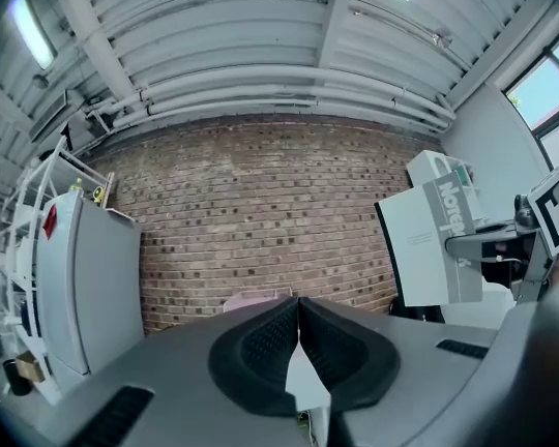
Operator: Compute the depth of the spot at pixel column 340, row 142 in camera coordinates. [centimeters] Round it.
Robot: Depth: 127 centimeters.
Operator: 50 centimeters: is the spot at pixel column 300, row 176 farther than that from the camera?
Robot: yes
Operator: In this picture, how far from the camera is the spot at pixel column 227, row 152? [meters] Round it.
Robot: It's 1.20 meters away.
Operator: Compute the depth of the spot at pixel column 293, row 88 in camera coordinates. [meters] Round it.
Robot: Estimated at 1.08 meters.
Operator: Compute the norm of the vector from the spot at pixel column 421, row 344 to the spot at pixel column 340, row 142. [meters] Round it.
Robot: Looks like 1.55 meters.
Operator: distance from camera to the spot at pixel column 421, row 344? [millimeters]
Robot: It's 38 millimeters away.
